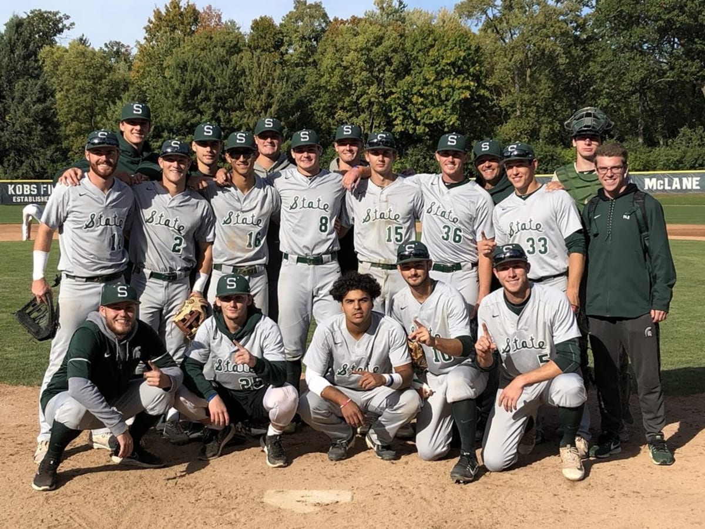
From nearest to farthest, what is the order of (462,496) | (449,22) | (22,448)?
(462,496) → (22,448) → (449,22)

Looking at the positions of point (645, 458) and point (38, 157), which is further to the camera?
point (38, 157)

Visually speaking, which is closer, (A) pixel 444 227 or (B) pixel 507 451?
(B) pixel 507 451

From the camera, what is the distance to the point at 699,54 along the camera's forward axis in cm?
4638

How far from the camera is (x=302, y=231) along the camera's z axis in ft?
19.8

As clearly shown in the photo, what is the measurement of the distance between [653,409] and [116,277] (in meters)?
4.06

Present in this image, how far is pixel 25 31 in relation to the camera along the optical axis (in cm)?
4562

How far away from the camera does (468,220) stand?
5816mm

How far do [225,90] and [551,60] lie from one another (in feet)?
75.4

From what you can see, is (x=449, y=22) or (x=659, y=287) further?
(x=449, y=22)

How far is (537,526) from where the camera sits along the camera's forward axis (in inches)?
160

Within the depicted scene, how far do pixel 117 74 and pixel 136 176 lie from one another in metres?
51.4

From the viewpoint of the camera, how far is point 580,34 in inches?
2008

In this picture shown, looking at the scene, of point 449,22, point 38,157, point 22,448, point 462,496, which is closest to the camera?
point 462,496

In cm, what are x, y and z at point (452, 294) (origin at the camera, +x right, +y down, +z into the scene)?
(74, 22, 534)

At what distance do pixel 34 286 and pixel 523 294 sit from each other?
138 inches

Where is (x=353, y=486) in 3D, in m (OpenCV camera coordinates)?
(0.01, 1.46, 4.73)

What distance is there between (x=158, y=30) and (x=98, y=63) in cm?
892

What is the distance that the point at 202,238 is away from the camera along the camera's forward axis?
5.87 metres

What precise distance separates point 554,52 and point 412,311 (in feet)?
156

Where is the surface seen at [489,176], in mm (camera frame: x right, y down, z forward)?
(1190, -762, 6219)

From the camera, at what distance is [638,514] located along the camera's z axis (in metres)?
4.20

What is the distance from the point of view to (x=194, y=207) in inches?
228
